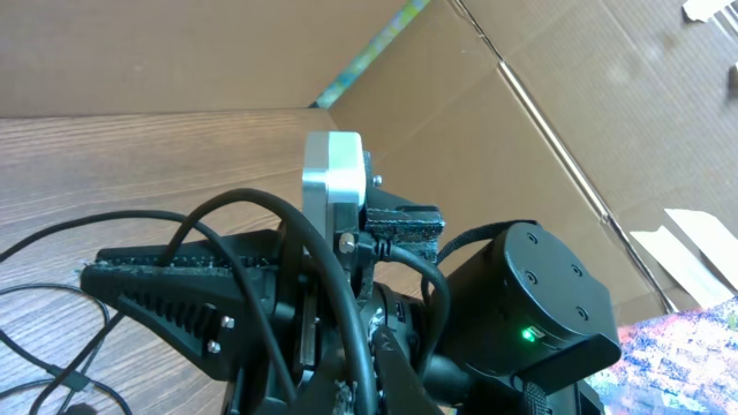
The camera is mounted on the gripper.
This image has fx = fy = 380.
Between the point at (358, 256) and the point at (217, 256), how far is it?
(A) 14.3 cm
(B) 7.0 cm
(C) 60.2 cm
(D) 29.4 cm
(B)
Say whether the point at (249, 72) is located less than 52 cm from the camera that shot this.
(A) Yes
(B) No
(B)
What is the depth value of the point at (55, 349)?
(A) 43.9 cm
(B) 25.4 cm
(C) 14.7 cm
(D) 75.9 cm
(A)
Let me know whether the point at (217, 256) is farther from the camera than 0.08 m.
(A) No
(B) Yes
(B)
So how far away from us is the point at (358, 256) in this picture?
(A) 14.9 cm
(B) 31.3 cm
(A)
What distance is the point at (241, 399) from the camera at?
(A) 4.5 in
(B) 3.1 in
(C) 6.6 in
(C)
